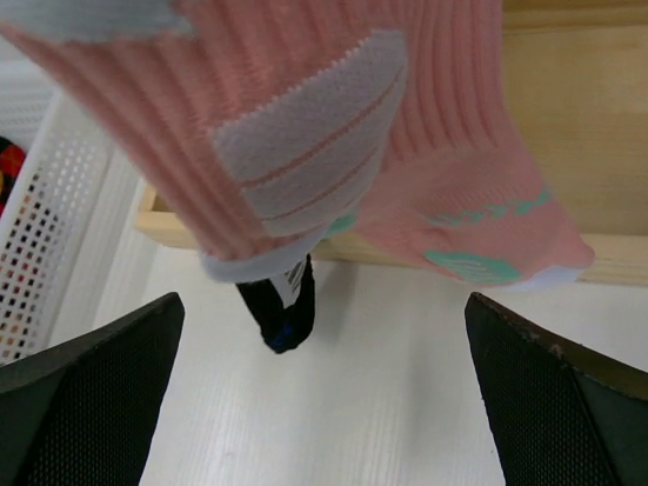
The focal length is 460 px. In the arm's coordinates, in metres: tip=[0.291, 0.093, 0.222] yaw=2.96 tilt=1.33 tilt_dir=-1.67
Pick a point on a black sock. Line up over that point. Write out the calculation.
Black sock: pixel (280, 301)
Spot straight below the gripper: (412, 388)
Gap right in the picture ≈ -0.067 m
Gap up in the picture ≈ 0.043 m
Picture right, in the arm's axes = (cos(yaw), sin(yaw)) = (cos(2.96), sin(2.96)) = (-0.984, 0.181)
Picture up, in the arm's axes = (-sin(yaw), cos(yaw)) = (-0.181, -0.984)
Move = gap right * picture right + gap up * picture up = -0.067 * (-0.984, 0.181) + 0.043 * (-0.181, -0.984) = (0.058, -0.054) m
Goal = tip + move = (0.291, 0.093) + (0.058, -0.054) = (0.349, 0.039) m
Length of the move = sqrt(0.058^2 + (-0.054)^2) = 0.079 m
Lined up before the move (within 0.02 m)? 0.079 >= 0.02, so no
